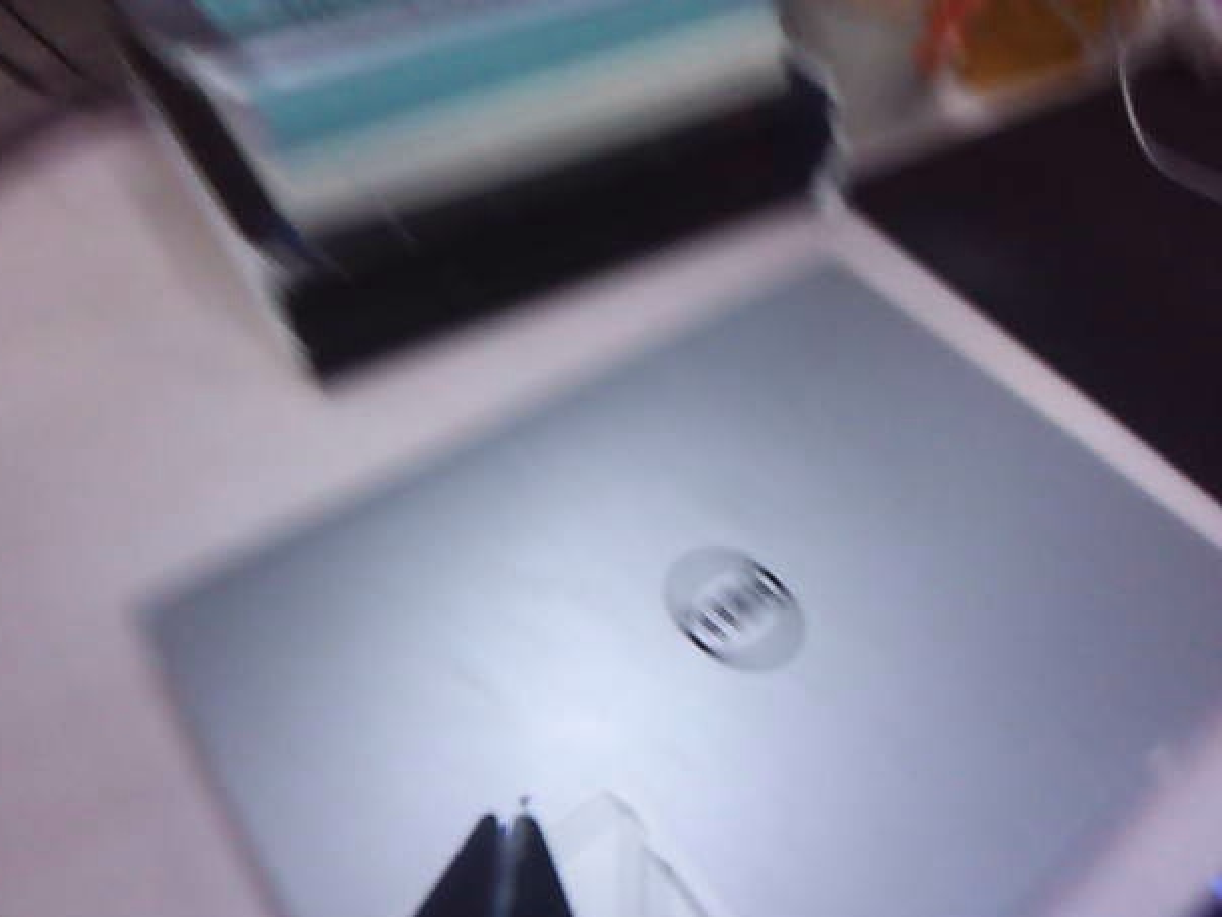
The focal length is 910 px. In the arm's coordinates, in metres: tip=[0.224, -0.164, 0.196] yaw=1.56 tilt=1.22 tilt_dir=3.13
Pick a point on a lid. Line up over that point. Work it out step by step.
Lid: at (843, 524)
Where the gripper would land: below the image
Error right in the image ≈ 0.093 m
Error up in the image ≈ 0.165 m
Image right, in the arm's axes = (cos(yaw), sin(yaw)) = (cos(1.56), sin(1.56)) = (0.011, 1.000)
Image up, in the arm's axes = (-sin(yaw), cos(yaw)) = (-1.000, 0.011)
Move = error right · image right + error up · image up = 0.093 · (0.011, 1.000) + 0.165 · (-1.000, 0.011) = (-0.164, 0.095) m
Target = tip + move = (0.224, -0.164) + (-0.164, 0.095) = (0.060, -0.069) m
Distance to move = √((-0.164)² + 0.095²) = 0.190 m
Lined up before moving (within 0.02 m)? 0.190 ≥ 0.02, so no
